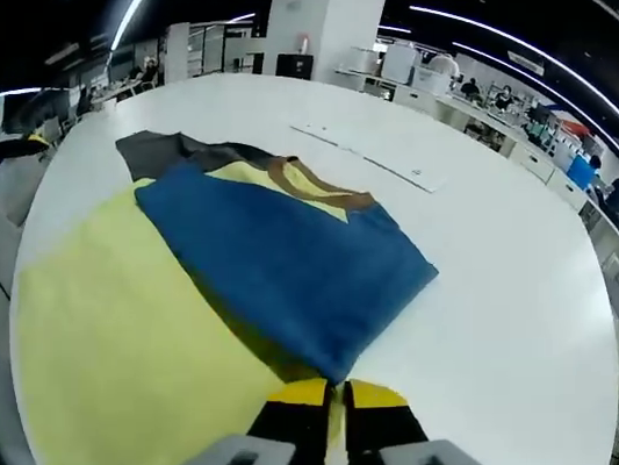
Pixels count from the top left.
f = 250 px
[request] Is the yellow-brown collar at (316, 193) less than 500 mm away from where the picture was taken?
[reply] Yes.
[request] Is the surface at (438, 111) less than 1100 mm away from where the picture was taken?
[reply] No.
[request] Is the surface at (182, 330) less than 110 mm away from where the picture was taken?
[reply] No.
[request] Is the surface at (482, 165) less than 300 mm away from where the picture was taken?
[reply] No.
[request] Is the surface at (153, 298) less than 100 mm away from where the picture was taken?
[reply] No.
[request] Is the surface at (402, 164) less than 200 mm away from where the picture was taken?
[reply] No.
